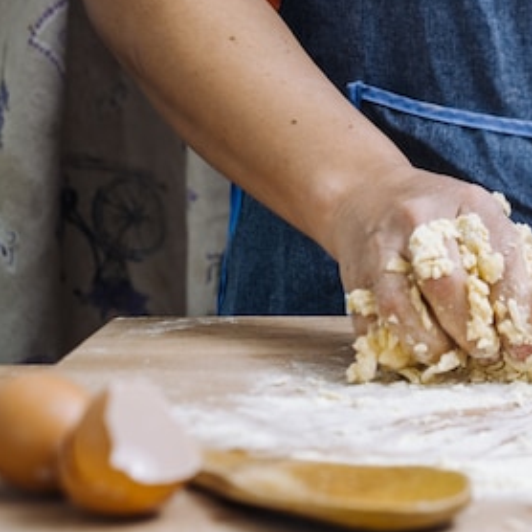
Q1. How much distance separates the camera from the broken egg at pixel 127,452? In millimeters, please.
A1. approximately 837 mm

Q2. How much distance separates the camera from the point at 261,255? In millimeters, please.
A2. approximately 1291 mm

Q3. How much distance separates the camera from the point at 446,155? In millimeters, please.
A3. approximately 1233 mm

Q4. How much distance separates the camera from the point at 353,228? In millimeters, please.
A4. approximately 1086 mm

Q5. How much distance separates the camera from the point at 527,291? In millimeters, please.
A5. approximately 1059 mm

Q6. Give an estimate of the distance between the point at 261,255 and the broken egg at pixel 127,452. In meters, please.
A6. approximately 0.460 m

